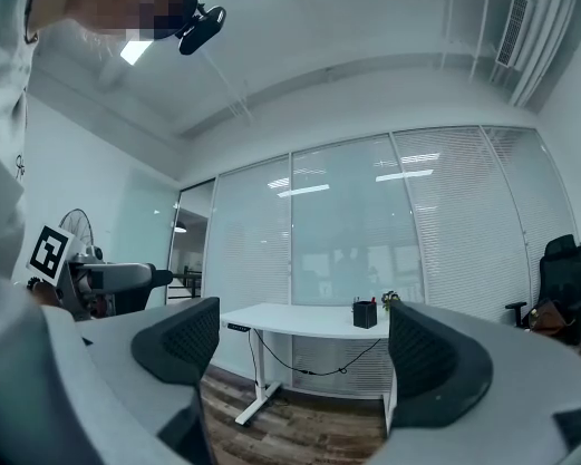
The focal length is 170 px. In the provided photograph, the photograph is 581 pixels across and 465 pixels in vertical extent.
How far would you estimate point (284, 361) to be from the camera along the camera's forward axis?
1.326 meters

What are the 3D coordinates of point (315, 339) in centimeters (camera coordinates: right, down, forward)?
(19.8, 90.8, 130.1)

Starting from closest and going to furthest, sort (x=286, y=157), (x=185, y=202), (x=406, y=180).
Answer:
(x=406, y=180)
(x=286, y=157)
(x=185, y=202)

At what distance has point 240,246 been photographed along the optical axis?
68.82 inches

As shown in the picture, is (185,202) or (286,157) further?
(185,202)

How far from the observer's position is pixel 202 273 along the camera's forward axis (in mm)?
1846

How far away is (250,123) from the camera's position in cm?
214.3

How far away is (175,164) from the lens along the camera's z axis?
8.004 feet

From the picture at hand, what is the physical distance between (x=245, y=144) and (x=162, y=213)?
1610 millimetres

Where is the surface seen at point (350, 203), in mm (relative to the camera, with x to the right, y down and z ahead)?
(526, -250, 1401)

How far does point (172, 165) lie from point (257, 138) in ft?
5.227

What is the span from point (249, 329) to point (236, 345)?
0.928m

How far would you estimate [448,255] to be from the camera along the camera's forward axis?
1.004 m

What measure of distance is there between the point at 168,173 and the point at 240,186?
4.922 feet

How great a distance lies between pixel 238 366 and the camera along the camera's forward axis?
1506 millimetres

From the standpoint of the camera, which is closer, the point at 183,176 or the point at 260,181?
the point at 260,181

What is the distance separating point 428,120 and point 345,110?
935 mm

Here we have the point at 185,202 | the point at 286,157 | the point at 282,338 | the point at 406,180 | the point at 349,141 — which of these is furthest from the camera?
the point at 185,202

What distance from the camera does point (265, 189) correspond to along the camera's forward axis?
1.785m

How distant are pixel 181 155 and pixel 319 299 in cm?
312.0

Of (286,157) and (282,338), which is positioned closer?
(282,338)

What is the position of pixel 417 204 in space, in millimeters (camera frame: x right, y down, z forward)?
(1047, -217, 1168)

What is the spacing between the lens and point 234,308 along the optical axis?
5.323ft
